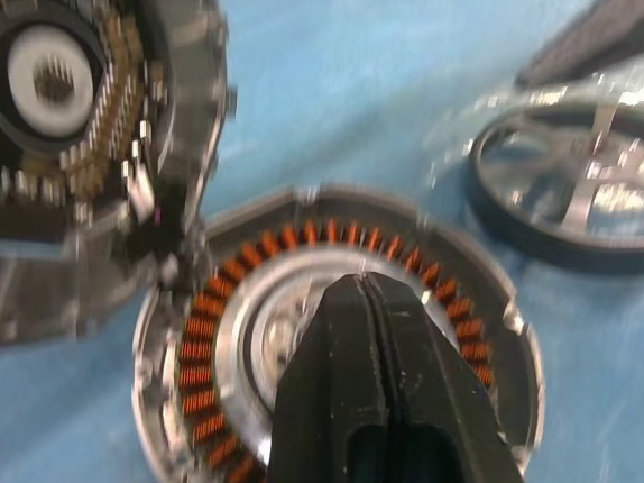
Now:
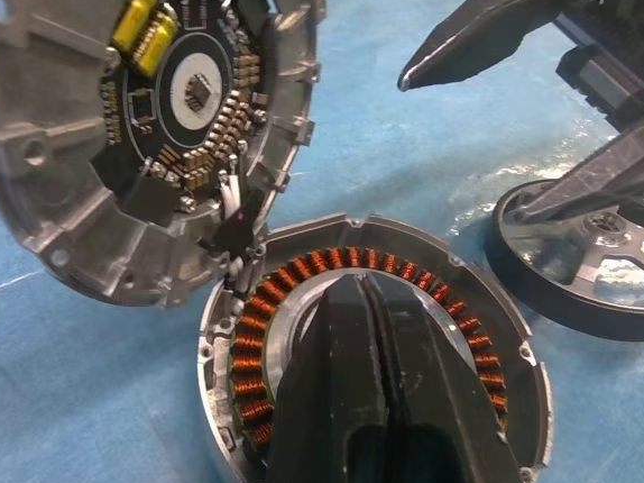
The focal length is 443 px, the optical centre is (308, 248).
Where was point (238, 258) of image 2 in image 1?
[170, 260]
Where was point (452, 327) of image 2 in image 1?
[429, 298]
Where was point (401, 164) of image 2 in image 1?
[365, 114]
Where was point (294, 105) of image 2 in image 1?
[203, 73]
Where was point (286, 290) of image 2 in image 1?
[234, 282]
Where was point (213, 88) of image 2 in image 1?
[78, 69]
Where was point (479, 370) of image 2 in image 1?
[461, 342]
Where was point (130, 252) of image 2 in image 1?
[2, 289]
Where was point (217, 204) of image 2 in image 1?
[124, 212]
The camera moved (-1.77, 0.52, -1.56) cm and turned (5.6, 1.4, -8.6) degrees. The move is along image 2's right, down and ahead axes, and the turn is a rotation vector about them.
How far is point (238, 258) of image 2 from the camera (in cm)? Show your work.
Same point in image 1: (170, 260)
Lens distortion: small
Without the rotation = (170, 260) rotated by (-5.6, -1.4, 8.6) degrees = (154, 282)
Parallax in x = 154 - 238 = -84 px
Pixels from centre = 154 - 308 = -154 px
Depth = (focal length * move right - pixels from centre * move ahead) / parallax = (443 * (-1.77) - (-154) * (-1.56)) / (-84) = (-784.11 - 240.24) / (-84) = -1024.35 / (-84) = 12.2 cm
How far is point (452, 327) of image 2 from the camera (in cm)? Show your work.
Same point in image 1: (429, 298)
Lens distortion: small
Without the rotation = (429, 298) rotated by (-5.6, -1.4, 8.6) degrees = (407, 359)
Parallax in x = 407 - 452 = -45 px
Pixels from centre = 407 - 308 = 99 px
Depth = (focal length * move right - pixels from centre * move ahead) / parallax = (443 * (-1.77) - 99 * (-1.56)) / (-45) = (-784.11 - (-154.44)) / (-45) = -629.67 / (-45) = 14.0 cm
